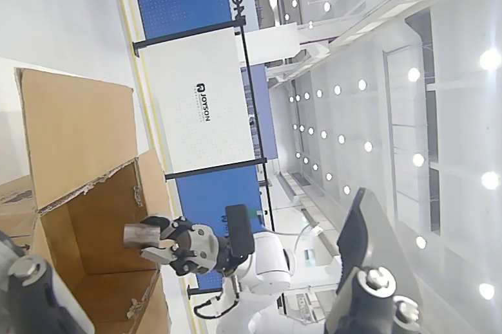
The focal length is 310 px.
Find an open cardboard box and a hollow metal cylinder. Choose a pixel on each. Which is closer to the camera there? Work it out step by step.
Open cardboard box: pixel (79, 138), depth ≈ 30.0 cm
Hollow metal cylinder: pixel (135, 236), depth ≈ 44.4 cm
Compare the depths: 30.0 < 44.4
Closer to the camera: open cardboard box
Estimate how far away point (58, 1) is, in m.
1.68
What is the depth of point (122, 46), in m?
2.57
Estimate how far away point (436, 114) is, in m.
4.39
